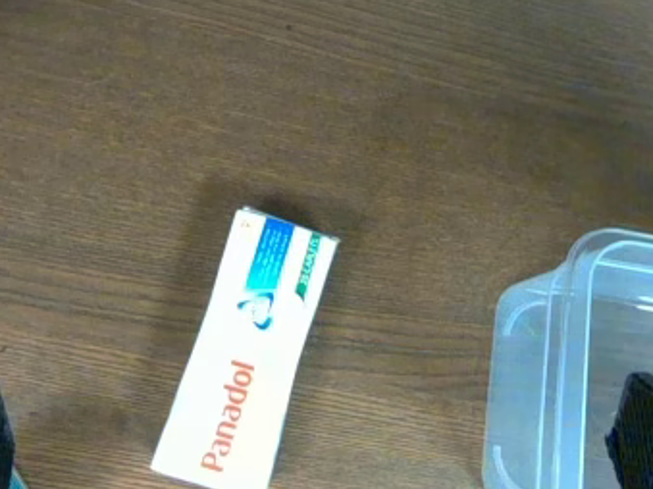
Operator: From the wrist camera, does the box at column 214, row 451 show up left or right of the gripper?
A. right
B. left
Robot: B
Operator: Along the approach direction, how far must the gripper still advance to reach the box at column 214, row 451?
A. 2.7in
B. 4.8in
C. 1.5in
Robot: B
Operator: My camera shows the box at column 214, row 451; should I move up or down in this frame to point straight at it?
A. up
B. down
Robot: B
